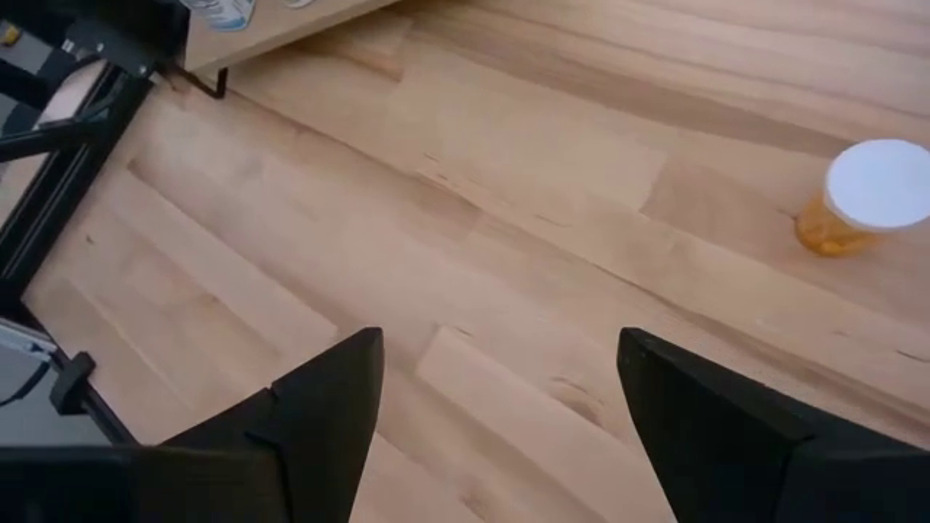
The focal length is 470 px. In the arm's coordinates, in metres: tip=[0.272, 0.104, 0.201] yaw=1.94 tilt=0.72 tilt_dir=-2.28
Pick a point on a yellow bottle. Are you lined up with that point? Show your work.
Yellow bottle: at (874, 202)
Spot straight below the gripper: (609, 374)
Offset right in the image ≈ 0.132 m
Offset up in the image ≈ 0.074 m
Image right, in the arm's axes = (cos(yaw), sin(yaw)) = (cos(1.94), sin(1.94)) = (-0.361, 0.933)
Image up, in the arm's axes = (-sin(yaw), cos(yaw)) = (-0.933, -0.361)
Move = offset right × image right + offset up × image up = 0.132 × (-0.361, 0.933) + 0.074 × (-0.933, -0.361) = (-0.117, 0.096) m
Goal = tip + move = (0.272, 0.104) + (-0.117, 0.096) = (0.155, 0.200) m
Length of the move = √((-0.117)² + 0.096²) = 0.151 m
Lined up (within 0.02 m)? 0.151 ≥ 0.02, so no
